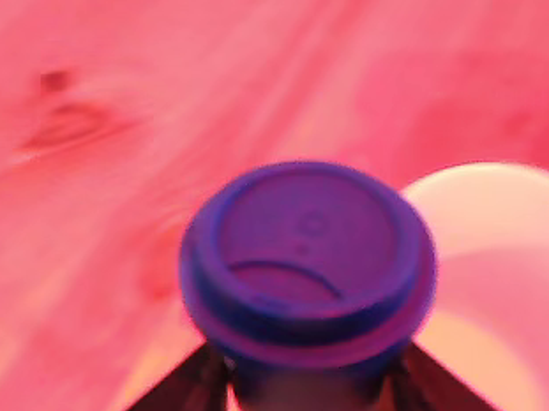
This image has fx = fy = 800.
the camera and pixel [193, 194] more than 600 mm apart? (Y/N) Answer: N
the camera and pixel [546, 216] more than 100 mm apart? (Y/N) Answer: Y
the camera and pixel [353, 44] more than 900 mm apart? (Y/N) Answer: N
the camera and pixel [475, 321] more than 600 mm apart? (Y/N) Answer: N
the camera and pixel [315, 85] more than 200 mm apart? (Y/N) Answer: Y
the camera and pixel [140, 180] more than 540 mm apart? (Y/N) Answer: N
